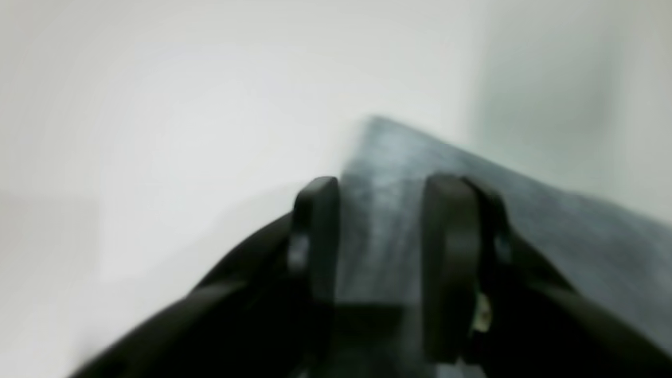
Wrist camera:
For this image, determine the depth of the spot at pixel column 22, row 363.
Approx. 118 millimeters.
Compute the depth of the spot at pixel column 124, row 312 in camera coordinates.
Approx. 121 millimeters.
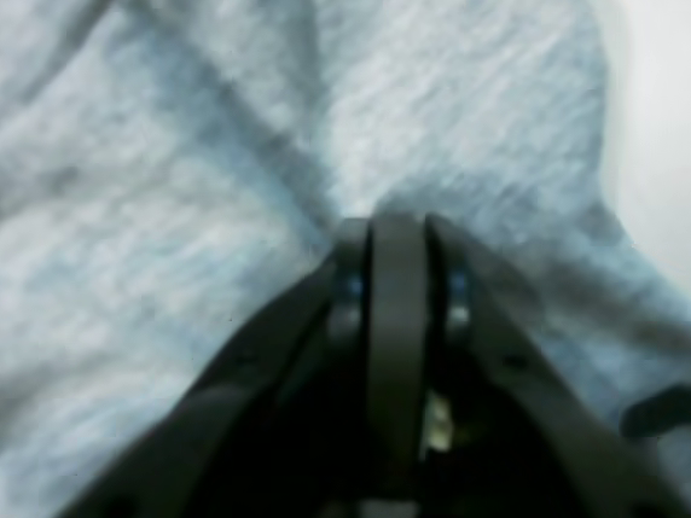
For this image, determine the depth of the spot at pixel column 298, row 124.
Approx. 134 millimeters.
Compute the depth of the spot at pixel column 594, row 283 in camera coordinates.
Approx. 114 millimeters.
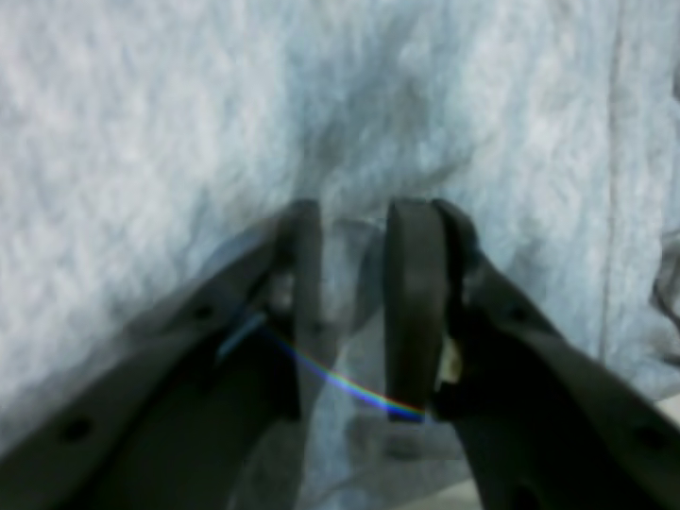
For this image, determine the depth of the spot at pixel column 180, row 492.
Approx. 74 millimeters.
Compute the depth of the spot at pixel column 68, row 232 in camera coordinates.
Approx. 115 millimeters.
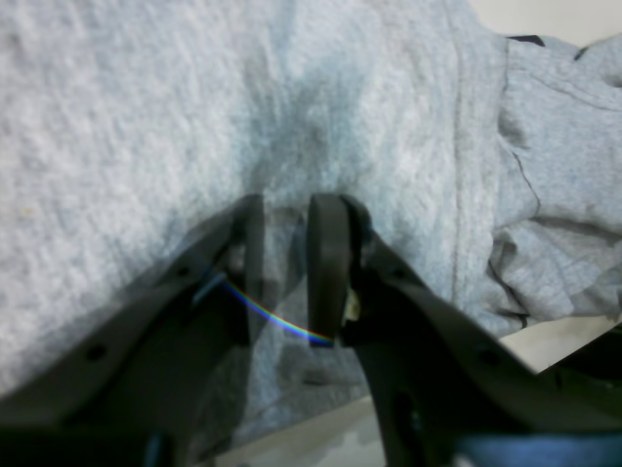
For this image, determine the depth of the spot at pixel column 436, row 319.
Approx. 70 millimeters.
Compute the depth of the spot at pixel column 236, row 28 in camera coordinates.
Approx. 129 millimeters.
